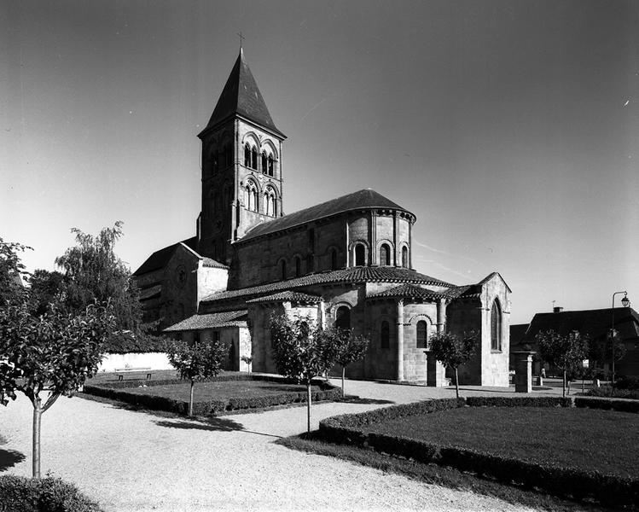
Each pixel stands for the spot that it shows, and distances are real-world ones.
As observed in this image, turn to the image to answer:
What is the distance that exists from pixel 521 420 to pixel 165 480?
12.7 meters

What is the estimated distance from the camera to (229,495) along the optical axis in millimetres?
8680

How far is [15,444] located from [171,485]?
6724mm

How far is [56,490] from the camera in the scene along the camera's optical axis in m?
7.42

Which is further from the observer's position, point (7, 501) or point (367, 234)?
point (367, 234)

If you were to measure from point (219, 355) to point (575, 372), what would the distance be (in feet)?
81.5

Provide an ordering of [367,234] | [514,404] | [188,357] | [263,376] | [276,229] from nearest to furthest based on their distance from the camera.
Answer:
[188,357] < [514,404] < [263,376] < [367,234] < [276,229]

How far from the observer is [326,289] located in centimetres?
3366

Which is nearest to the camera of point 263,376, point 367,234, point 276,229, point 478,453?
point 478,453

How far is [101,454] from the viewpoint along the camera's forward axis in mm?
11641

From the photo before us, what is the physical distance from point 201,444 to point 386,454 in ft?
16.3

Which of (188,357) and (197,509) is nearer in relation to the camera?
(197,509)

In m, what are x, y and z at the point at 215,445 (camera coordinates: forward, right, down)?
(12.44, -2.81, 5.10)

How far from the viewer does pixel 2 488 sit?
7.54 metres

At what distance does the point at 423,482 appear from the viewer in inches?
378

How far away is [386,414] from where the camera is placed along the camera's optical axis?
52.2 feet

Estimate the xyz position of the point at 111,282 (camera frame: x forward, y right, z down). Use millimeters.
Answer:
(39469, -17815, 2300)

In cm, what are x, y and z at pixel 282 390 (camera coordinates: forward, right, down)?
(2375, -189, 692)

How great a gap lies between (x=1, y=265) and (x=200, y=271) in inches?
1027

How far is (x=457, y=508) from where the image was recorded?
827 cm

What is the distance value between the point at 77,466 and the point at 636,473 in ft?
40.8

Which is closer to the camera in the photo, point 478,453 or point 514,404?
point 478,453

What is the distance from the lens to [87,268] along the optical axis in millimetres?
39750
